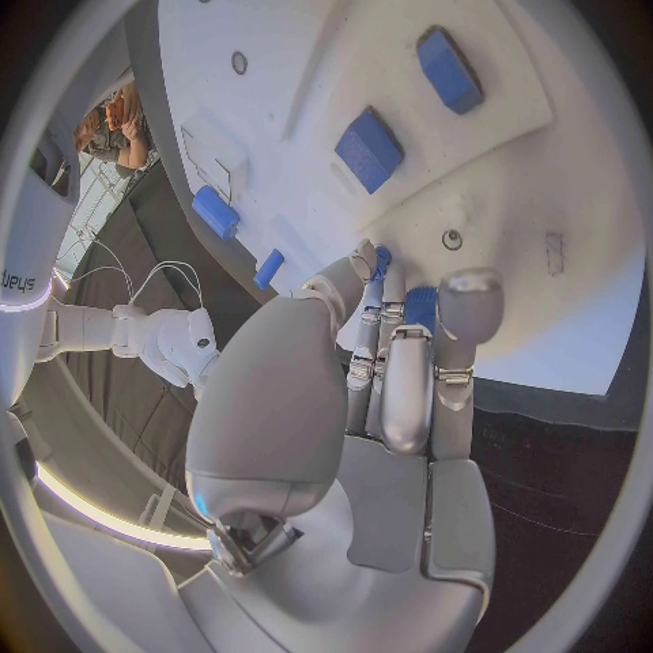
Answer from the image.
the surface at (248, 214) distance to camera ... 7.7 in
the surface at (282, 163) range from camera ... 4.3 in
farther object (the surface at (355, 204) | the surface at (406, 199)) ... the surface at (355, 204)
